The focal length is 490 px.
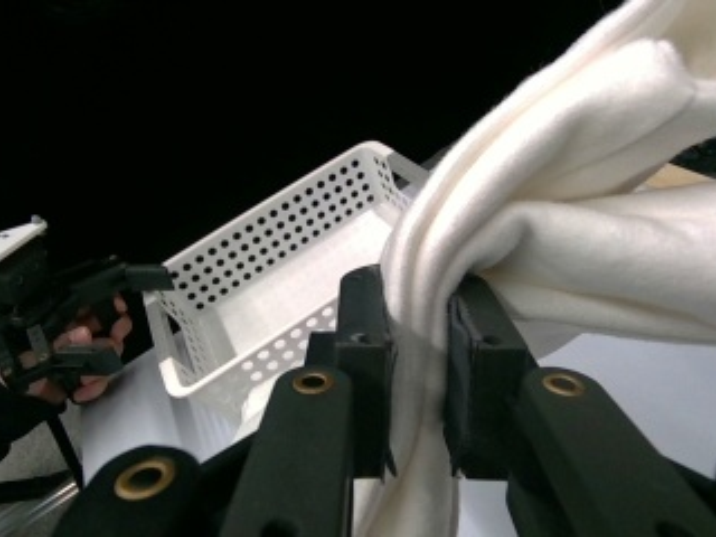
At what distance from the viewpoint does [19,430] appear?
0.402 metres

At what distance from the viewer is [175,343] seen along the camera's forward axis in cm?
42.8

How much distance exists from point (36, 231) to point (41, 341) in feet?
0.288

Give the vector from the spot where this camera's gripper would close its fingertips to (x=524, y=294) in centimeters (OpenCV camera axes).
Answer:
(3.1, -0.2, 0.3)

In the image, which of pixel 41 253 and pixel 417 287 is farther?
pixel 41 253

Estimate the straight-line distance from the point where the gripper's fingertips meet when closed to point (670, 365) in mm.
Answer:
276

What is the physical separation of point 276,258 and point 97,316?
0.580 feet

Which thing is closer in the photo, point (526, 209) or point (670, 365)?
point (526, 209)

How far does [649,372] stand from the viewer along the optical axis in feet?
1.009

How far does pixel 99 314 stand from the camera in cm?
42.4

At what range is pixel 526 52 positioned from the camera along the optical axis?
826 mm

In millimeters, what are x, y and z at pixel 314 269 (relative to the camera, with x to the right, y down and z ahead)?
(-45, 1, 499)

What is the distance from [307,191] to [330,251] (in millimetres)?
67

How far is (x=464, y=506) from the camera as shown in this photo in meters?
0.293

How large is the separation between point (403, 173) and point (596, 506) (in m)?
0.417

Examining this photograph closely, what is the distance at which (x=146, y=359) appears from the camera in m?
0.488

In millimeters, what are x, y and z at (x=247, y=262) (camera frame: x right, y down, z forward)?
(-114, -6, 501)

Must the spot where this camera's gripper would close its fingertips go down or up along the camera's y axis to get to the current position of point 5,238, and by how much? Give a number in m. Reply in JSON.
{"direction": "up", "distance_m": 0.031}

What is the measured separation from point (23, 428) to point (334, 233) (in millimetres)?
332

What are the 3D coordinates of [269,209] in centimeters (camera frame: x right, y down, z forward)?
(-8.8, -5.9, 48.7)

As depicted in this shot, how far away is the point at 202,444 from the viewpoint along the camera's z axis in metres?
0.394

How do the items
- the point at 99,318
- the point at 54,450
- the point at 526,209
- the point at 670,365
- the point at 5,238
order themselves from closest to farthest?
1. the point at 526,209
2. the point at 670,365
3. the point at 5,238
4. the point at 99,318
5. the point at 54,450

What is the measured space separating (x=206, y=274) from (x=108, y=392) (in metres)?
0.150

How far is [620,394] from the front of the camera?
30.5cm

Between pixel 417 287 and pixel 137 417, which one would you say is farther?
pixel 137 417

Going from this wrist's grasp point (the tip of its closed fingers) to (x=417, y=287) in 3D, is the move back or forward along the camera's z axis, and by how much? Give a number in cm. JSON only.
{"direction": "back", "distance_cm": 2.5}

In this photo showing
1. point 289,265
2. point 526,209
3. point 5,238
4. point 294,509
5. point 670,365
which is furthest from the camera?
point 289,265
